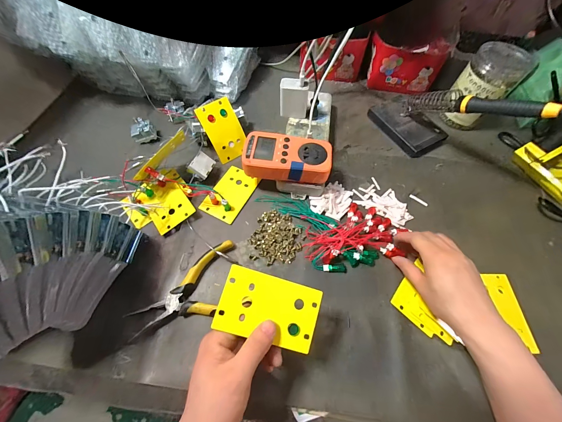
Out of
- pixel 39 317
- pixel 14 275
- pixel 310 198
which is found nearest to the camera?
pixel 14 275

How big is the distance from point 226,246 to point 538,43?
70.3 cm

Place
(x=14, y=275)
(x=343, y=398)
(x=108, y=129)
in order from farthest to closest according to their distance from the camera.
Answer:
(x=108, y=129) → (x=343, y=398) → (x=14, y=275)

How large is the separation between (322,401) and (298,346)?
0.298ft

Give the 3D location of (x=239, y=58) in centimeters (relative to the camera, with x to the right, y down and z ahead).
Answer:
(-8.0, -29.3, 46.3)

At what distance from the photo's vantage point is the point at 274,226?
0.36 meters

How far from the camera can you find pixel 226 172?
0.41m

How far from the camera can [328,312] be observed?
305 mm

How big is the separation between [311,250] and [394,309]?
12.8cm

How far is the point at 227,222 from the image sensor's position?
0.36m

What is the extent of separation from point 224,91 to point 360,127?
10.87 inches

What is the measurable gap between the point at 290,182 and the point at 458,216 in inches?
10.76

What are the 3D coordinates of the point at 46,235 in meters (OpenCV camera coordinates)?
(-0.207, 0.022, 0.214)

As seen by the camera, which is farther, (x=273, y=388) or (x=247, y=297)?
(x=273, y=388)

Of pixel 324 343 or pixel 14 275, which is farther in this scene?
pixel 324 343

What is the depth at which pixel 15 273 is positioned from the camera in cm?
19.4

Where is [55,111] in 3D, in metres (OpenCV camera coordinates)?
(-0.427, -0.188, 0.457)

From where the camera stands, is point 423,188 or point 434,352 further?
point 423,188

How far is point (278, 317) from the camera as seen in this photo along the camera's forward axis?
0.23m

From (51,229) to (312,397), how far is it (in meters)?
0.31

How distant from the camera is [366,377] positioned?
0.28 metres

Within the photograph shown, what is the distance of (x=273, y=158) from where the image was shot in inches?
13.47

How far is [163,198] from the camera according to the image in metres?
0.37
